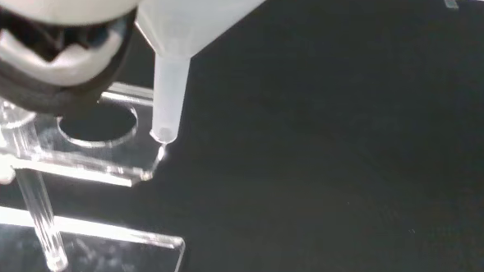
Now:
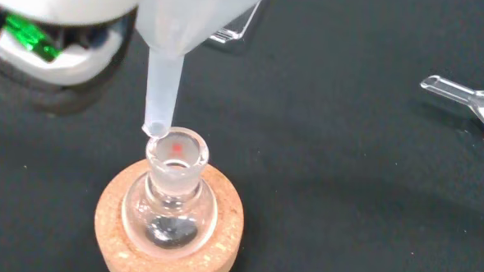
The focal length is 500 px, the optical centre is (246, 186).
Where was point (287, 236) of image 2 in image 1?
out of view
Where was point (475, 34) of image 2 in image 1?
out of view
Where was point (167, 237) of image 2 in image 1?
out of view
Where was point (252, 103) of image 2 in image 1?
out of view
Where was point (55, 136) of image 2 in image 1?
out of view
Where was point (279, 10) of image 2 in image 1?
out of view
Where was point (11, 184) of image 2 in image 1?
out of view
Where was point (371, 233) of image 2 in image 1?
out of view
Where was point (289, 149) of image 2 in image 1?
out of view
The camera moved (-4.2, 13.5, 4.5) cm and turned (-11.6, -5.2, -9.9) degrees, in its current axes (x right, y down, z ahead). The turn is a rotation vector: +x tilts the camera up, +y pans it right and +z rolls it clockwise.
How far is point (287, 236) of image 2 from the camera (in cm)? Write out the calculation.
Same point in image 1: out of view, so can't triangulate
Depth by eye ≈ 30.3 cm
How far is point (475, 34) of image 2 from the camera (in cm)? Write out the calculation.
Same point in image 1: out of view, so can't triangulate
Depth by eye ≈ 41.0 cm
